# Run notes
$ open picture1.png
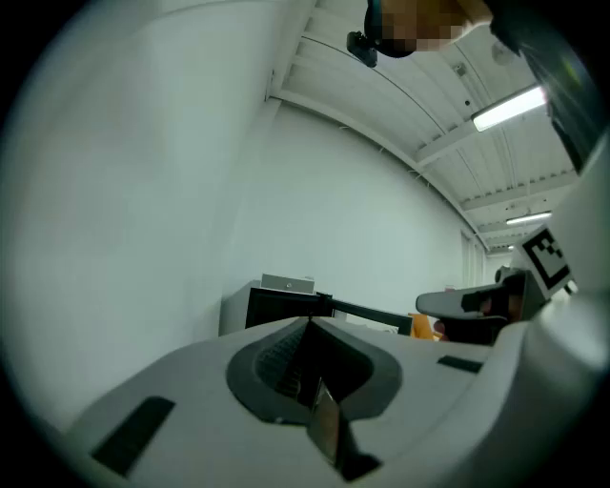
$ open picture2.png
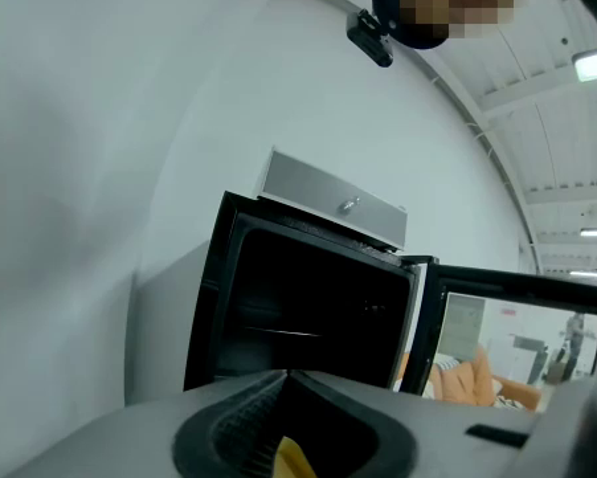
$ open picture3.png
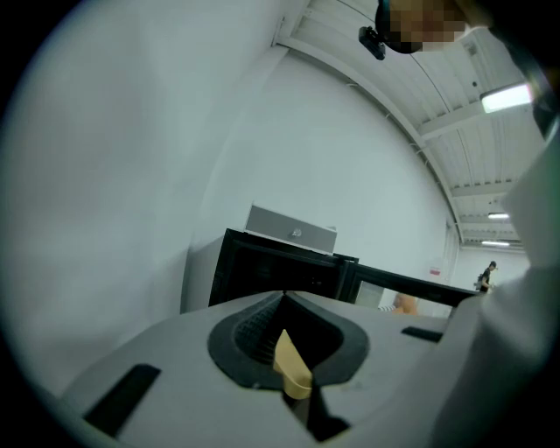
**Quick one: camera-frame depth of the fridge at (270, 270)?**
approx. 34.7 cm

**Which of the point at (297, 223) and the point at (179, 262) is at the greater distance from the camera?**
the point at (179, 262)

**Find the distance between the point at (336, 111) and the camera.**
approx. 81.0 cm

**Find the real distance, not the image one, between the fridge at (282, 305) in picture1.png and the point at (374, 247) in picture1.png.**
approx. 100.0 cm

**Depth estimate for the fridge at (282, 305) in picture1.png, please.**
approx. 63.1 cm

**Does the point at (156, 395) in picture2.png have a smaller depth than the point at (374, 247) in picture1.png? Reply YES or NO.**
YES

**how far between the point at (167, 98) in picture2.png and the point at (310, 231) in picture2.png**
approx. 58.9 cm

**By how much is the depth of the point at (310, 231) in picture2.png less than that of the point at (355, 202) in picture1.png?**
97.9 cm

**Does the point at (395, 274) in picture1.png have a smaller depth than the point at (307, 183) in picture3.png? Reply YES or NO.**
NO

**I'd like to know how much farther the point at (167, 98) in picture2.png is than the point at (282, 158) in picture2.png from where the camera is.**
approx. 21.4 cm

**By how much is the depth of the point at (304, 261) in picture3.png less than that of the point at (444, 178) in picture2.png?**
75.0 cm

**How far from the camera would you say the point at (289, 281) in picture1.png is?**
approx. 62.3 cm

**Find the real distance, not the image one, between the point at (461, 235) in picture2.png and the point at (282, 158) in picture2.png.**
approx. 141.3 cm

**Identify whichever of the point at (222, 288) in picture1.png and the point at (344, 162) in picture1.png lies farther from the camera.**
the point at (344, 162) in picture1.png

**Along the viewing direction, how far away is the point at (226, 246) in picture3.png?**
approx. 28.5 cm

